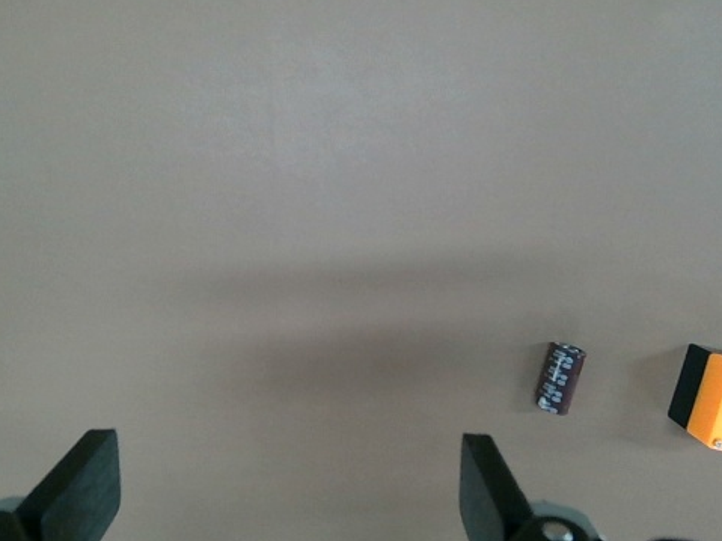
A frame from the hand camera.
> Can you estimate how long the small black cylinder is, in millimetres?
About 63 millimetres
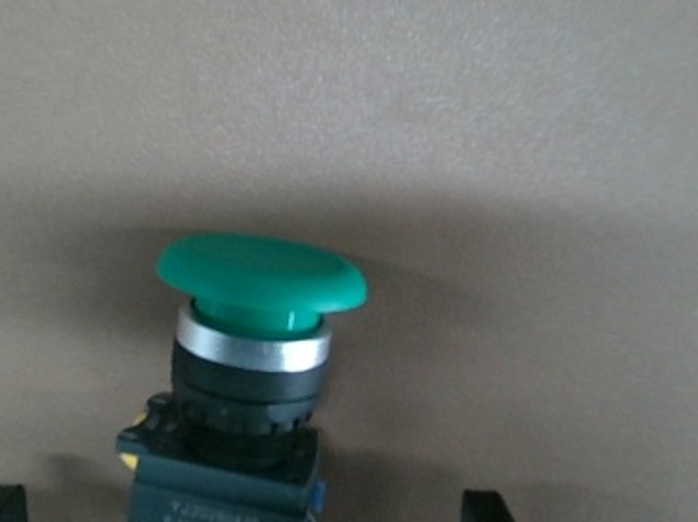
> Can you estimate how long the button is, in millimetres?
About 39 millimetres
